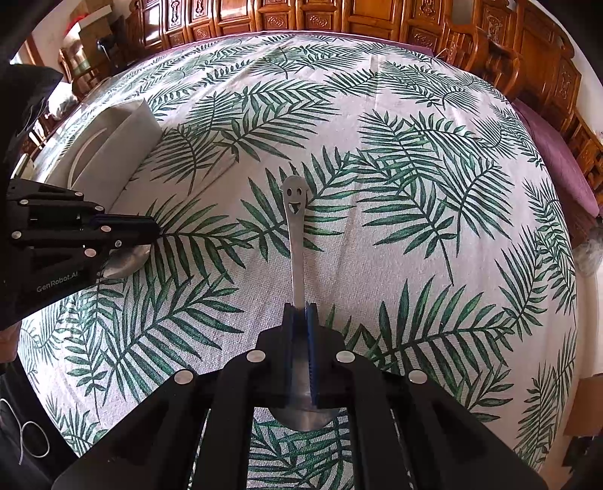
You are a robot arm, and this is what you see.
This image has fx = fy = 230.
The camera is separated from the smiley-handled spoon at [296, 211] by 15 cm.
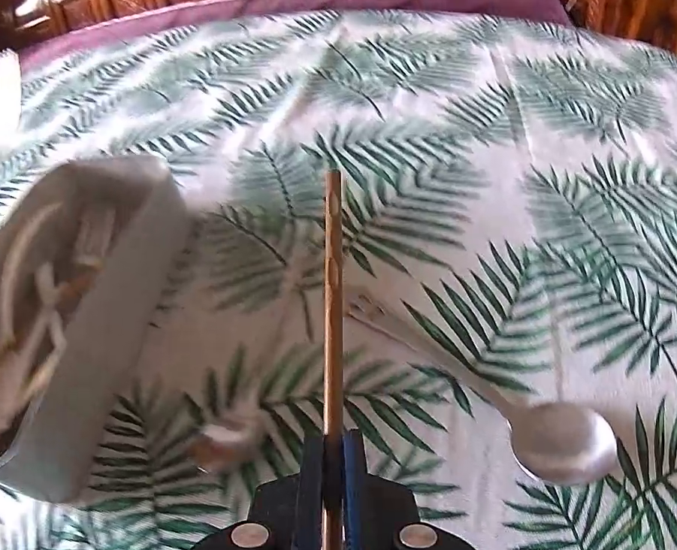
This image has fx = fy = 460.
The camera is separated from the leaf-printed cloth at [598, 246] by 26 cm.
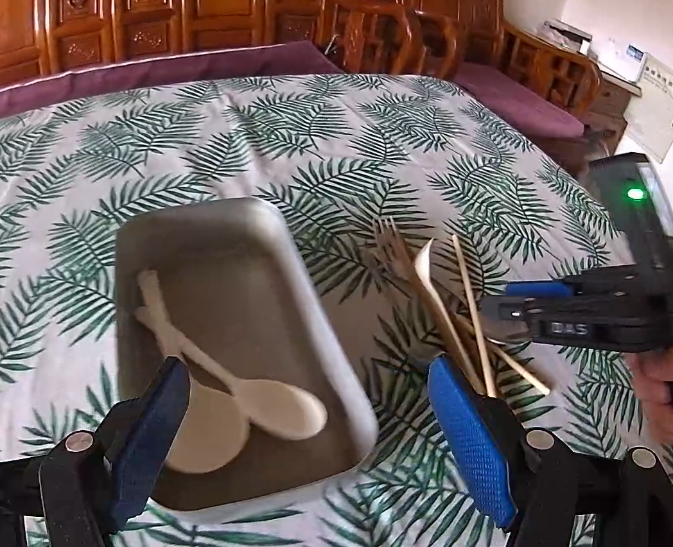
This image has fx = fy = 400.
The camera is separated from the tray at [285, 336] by 28 cm.
